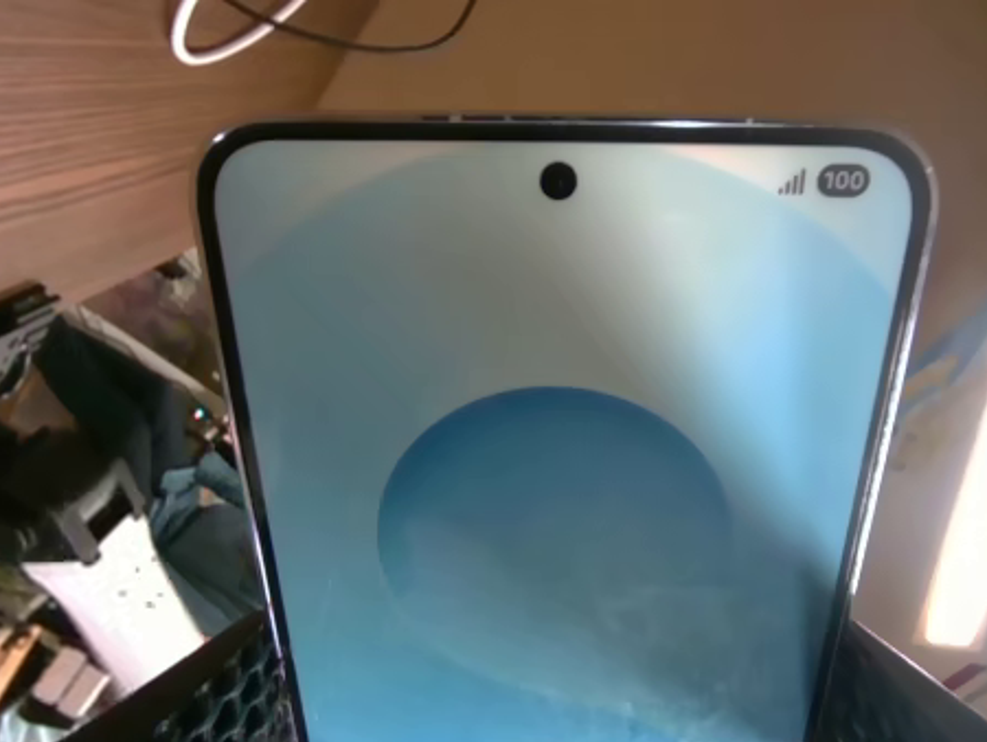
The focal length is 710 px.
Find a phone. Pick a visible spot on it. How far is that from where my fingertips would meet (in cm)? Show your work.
Where the fingertips would meet: at (549, 649), depth: about 9.5 cm
Phone: at (566, 315), depth: about 7.6 cm
Ahead = object depth - fingertip depth = 7.6 - 9.5 = -1.9 cm
Right of the fingertips: about 0.2 cm
Down from the fingertips: about -4.2 cm
Distance = sqrt(ahead^2 + right^2 + down^2) = sqrt((-1.9)^2 + 0.2^2 + (-4.2)^2) = 4.6 cm
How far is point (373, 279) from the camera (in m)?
0.07
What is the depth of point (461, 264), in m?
0.07
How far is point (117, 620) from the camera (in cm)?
47.7
